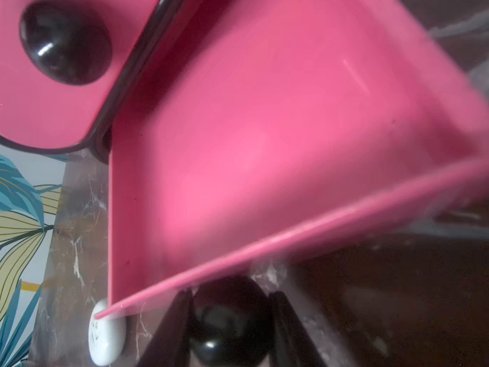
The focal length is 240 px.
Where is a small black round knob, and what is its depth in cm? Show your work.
Position in the image: (62, 30)
Edges: (31, 60), (101, 19)
Size in the image = √((101 - 31)² + (60 - 19)²) = 81 px
True size ≈ 2.9 cm
Depth = focal length × true size / size in the image = 240 × 2.9 / 81 = 8.6 cm
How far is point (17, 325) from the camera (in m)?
0.521
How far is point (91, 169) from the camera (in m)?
0.385
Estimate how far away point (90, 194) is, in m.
0.365
